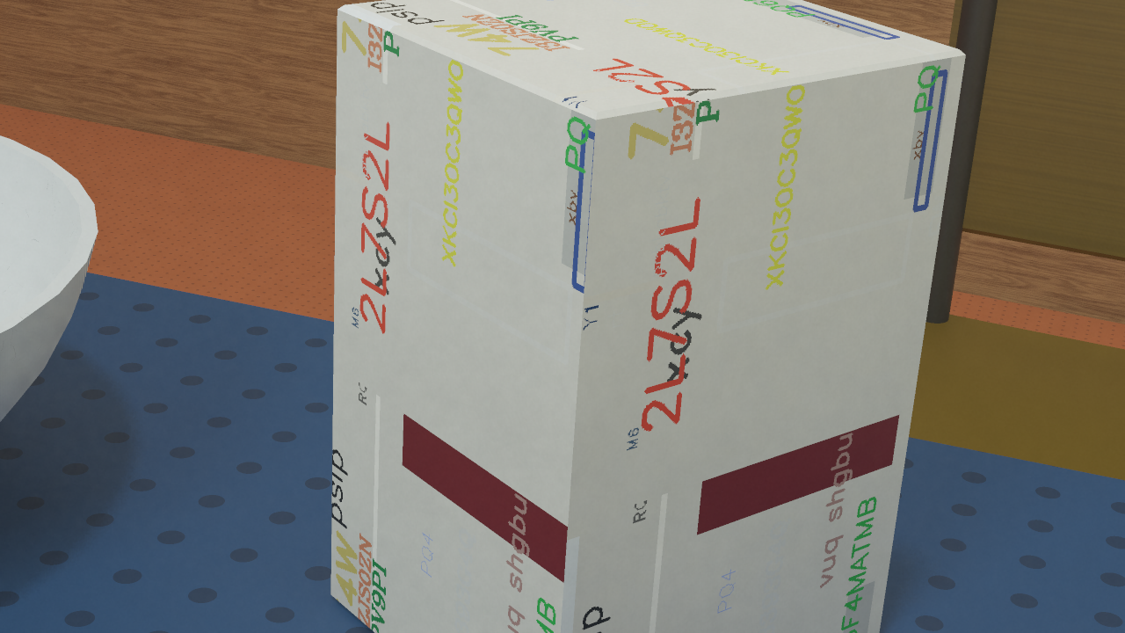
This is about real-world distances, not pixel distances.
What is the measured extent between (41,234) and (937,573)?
0.196m

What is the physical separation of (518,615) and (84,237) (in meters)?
0.121

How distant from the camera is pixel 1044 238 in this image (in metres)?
1.534

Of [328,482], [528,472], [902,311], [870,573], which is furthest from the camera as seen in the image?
[328,482]

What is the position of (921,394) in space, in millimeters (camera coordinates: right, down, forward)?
(284, 62, 1449)

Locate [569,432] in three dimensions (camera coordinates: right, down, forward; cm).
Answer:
(0.1, 1.7, 26.7)

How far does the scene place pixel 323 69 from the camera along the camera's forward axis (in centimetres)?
320.8

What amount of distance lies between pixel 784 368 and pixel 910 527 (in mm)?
99

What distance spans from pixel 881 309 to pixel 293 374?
0.556 ft

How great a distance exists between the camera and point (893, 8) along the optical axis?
2.789 m

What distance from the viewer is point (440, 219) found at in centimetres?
28.3

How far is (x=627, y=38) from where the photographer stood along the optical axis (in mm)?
285

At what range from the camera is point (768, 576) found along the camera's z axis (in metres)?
0.307

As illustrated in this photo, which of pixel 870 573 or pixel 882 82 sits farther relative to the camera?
pixel 870 573

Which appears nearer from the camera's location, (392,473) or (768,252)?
(768,252)

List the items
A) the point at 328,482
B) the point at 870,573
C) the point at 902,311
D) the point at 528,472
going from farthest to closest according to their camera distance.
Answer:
the point at 328,482 → the point at 870,573 → the point at 902,311 → the point at 528,472

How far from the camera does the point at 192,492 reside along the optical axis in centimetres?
37.1

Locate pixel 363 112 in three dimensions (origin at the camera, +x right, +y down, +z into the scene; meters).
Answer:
(-0.032, -0.033, 0.294)

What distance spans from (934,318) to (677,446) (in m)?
1.337

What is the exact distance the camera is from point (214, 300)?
46.2 centimetres

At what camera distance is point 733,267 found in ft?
0.901

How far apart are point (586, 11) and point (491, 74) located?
0.041m
